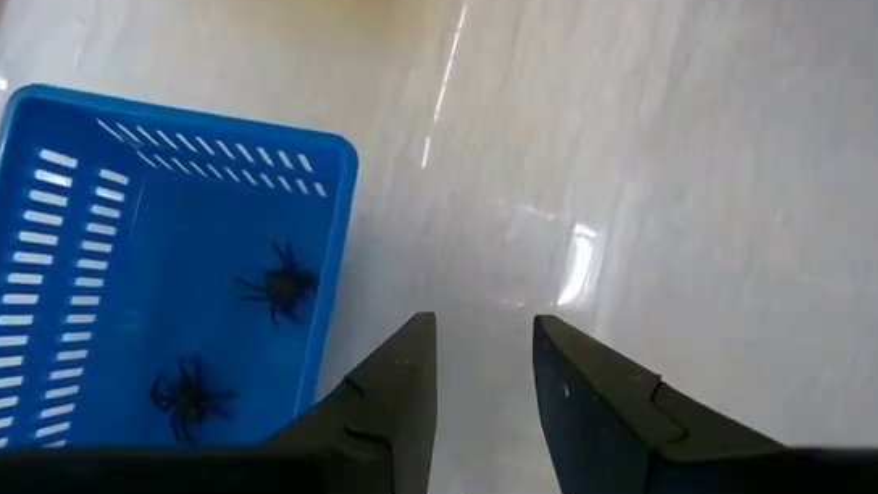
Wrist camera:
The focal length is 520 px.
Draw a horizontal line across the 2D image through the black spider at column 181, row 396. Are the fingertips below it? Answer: no
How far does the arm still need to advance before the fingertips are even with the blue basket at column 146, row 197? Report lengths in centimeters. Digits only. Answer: 11.2
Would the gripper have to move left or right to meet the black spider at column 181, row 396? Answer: left
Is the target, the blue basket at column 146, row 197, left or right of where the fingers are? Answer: left
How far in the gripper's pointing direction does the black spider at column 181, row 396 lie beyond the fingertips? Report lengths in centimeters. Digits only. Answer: 8.0
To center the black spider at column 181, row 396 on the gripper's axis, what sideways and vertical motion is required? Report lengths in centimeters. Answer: left by 11.5, down by 7.4
